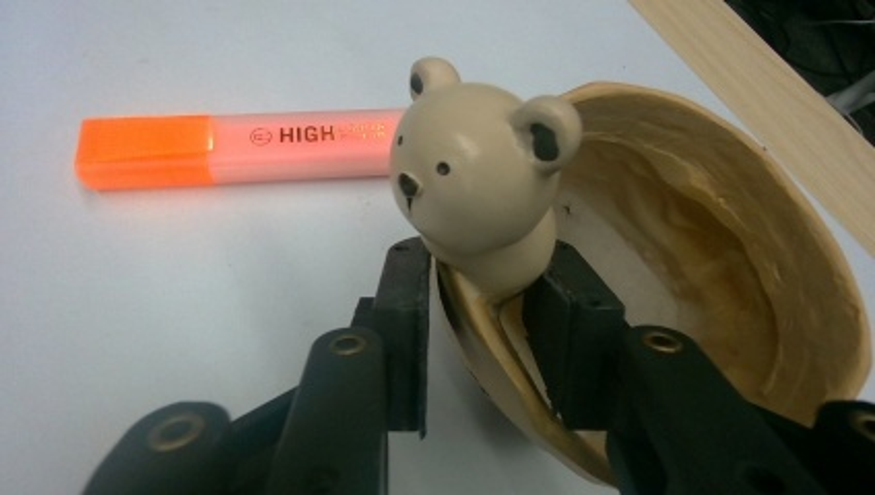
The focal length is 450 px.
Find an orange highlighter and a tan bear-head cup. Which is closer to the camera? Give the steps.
Orange highlighter: pixel (186, 149), depth ~ 14.7 cm
Tan bear-head cup: pixel (483, 147), depth ~ 6.5 cm
Compare the depths: 6.5 < 14.7
Answer: tan bear-head cup
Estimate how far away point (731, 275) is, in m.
0.126
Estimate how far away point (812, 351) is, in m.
0.097
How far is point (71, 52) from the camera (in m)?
0.170
